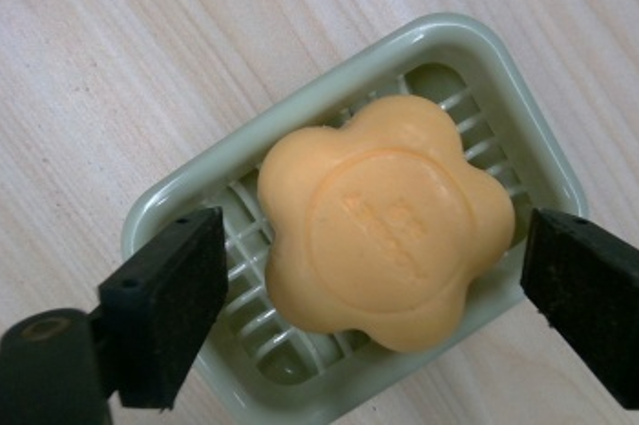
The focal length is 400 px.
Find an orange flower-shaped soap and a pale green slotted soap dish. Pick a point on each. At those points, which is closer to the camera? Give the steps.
Orange flower-shaped soap: at (391, 217), depth ≈ 7.5 cm
Pale green slotted soap dish: at (285, 374), depth ≈ 13.1 cm
Depths: 7.5 < 13.1
Closer: orange flower-shaped soap
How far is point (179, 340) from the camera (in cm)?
7.1
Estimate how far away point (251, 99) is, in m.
0.137
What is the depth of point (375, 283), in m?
0.076
